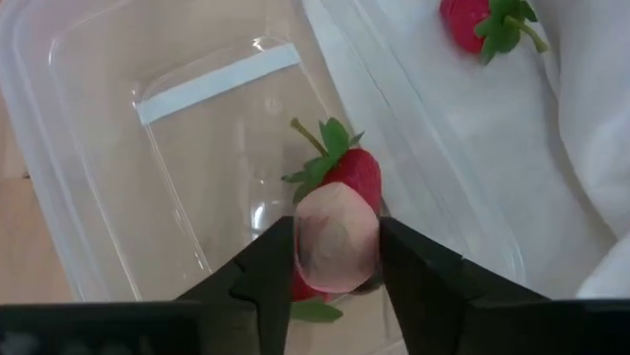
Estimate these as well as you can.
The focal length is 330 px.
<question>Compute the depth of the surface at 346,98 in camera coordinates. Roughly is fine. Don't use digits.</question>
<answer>one hundred fifty-nine millimetres</answer>
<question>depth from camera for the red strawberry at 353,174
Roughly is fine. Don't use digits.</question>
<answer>one hundred twenty-one millimetres</answer>
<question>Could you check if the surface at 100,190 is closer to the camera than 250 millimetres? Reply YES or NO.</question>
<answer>YES</answer>
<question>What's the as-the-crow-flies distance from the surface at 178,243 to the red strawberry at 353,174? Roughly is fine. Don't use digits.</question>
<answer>eighty-four millimetres</answer>
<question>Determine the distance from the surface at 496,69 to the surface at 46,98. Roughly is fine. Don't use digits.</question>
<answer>two hundred twenty millimetres</answer>
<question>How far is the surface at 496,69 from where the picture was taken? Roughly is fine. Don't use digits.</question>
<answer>one hundred sixty-two millimetres</answer>
